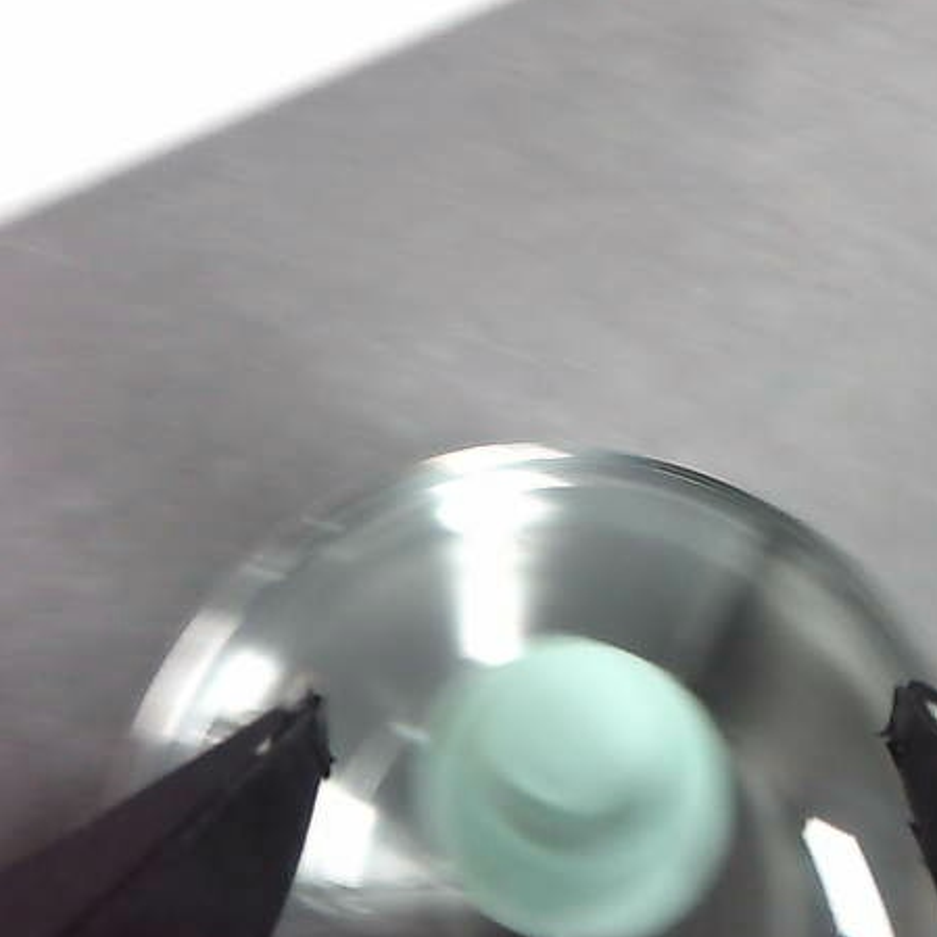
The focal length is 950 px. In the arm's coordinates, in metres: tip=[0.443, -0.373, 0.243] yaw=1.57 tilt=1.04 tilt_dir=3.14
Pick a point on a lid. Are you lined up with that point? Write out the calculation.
Lid: pixel (558, 698)
Going straight down, the gripper lands at: (618, 790)
Error right in the picture ≈ -0.009 m
Error up in the picture ≈ 0.012 m
Picture right, in the arm's axes = (cos(yaw), sin(yaw)) = (cos(1.57), sin(1.57)) = (0.001, 1.000)
Picture up, in the arm's axes = (-sin(yaw), cos(yaw)) = (-1.000, 0.001)
Move = error right × picture right + error up × picture up = -0.009 × (0.001, 1.000) + 0.012 × (-1.000, 0.001) = (-0.012, -0.009) m
Target = tip + move = (0.443, -0.373) + (-0.012, -0.009) = (0.431, -0.382) m
Distance to move = √((-0.012)² + (-0.009)²) = 0.015 m
Lined up (within 0.02 m)? 0.015 < 0.02, so yes
